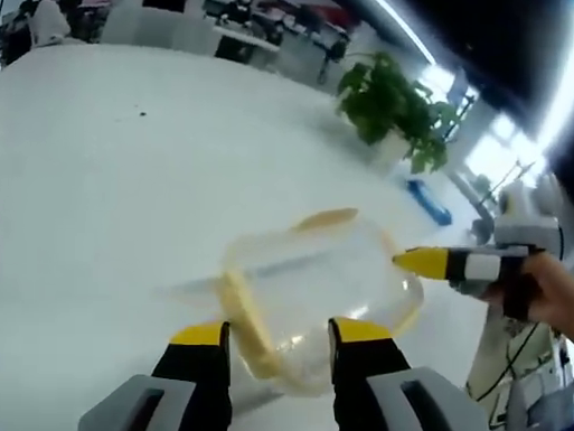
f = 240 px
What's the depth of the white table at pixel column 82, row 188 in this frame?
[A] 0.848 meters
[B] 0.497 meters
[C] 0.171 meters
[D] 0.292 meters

C

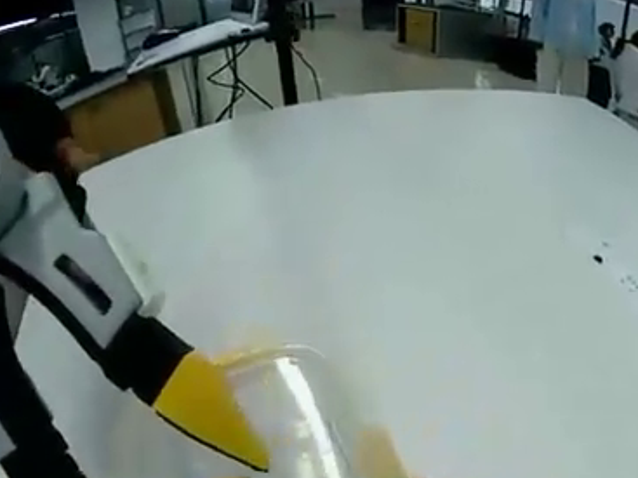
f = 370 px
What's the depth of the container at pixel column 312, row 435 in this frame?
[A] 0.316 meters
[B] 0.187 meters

B

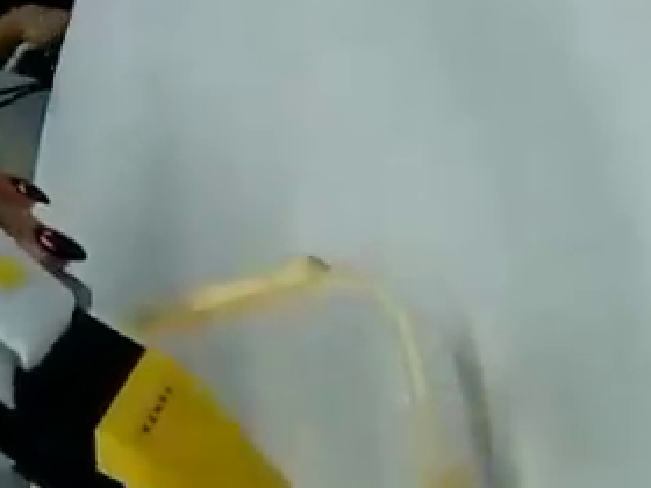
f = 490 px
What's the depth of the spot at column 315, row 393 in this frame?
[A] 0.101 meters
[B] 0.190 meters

B

